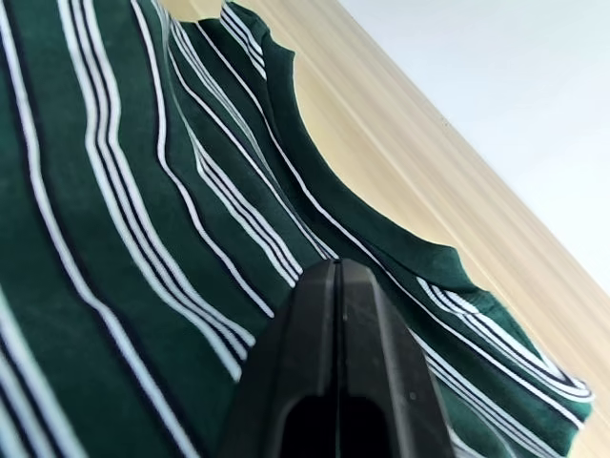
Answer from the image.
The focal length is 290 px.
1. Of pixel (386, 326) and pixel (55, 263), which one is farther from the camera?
pixel (55, 263)
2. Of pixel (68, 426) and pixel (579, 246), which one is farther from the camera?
pixel (579, 246)
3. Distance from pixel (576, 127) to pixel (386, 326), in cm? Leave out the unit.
61.4
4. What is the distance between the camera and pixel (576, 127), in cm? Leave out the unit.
46.6
